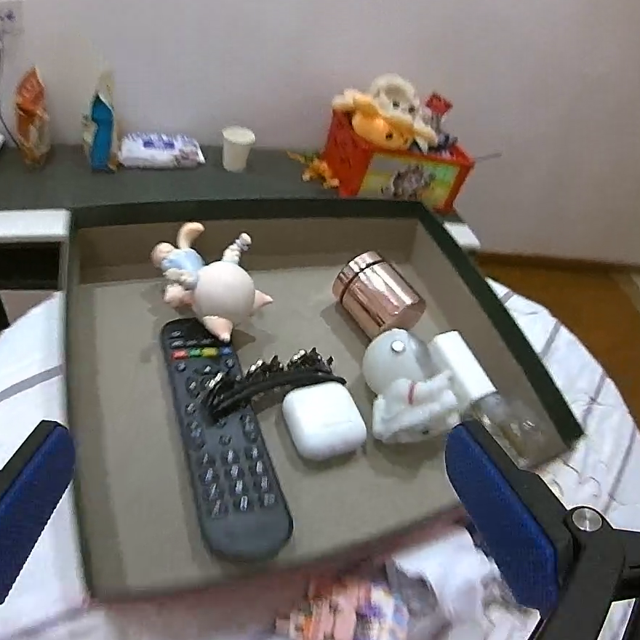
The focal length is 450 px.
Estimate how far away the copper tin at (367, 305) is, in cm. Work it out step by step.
True span ~ 4.7 cm
Opposite edges: (350, 321), (401, 276)
Span in the image = sqrt((401 - 350)**2 + (321 - 276)**2) = 68 px
Depth = focal length * true span / span in the image = 450 * 4.7 / 68 = 31.1 cm
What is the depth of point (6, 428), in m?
0.22
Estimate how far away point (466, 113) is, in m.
1.15
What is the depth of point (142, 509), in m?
0.20
